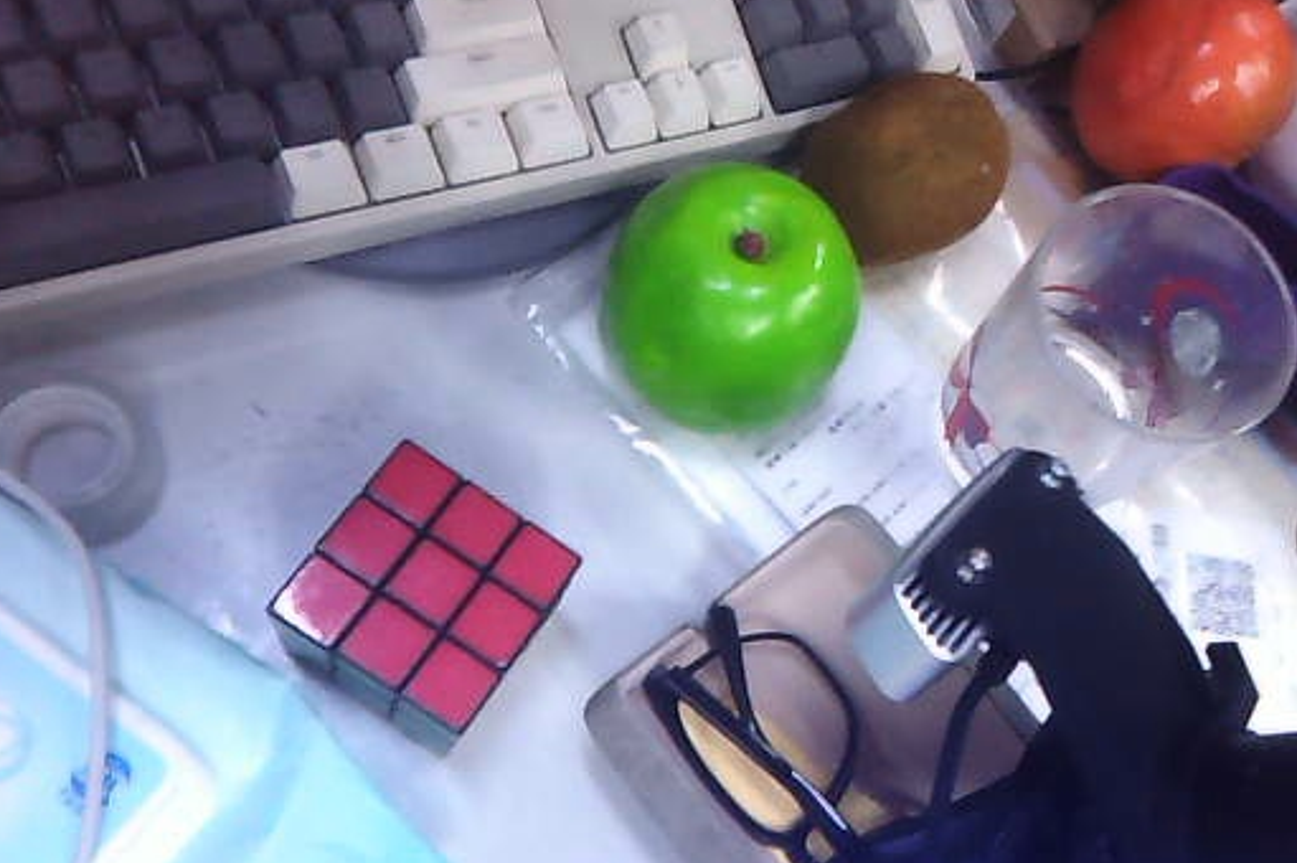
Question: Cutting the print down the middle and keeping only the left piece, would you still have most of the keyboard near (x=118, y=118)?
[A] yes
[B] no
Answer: A

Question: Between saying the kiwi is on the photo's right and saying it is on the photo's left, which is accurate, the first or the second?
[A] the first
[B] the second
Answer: A

